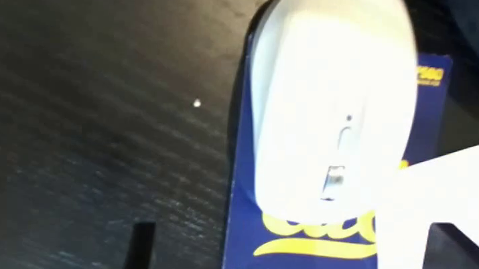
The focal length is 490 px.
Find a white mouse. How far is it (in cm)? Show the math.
Location: (335, 47)
Opposite edges: (252, 96), (416, 96)
Apparent size = 416 - 252 = 164 px
Actual size ≈ 6.2 cm
Depth = focal length * actual size / apparent size = 490 * 6.2 / 164 = 18.5 cm
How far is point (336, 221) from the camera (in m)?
0.227
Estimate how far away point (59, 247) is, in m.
0.213
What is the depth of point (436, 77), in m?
0.218
